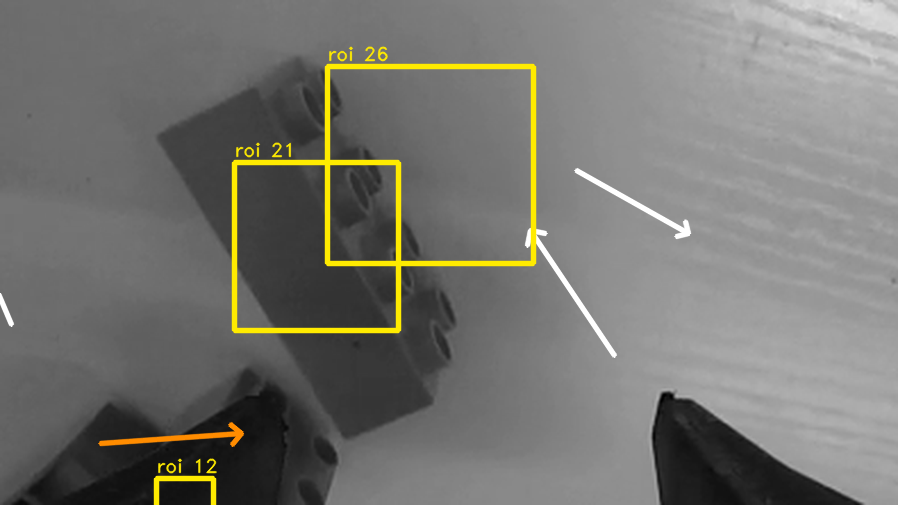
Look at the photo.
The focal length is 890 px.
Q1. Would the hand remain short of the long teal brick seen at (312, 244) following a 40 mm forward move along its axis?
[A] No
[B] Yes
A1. A

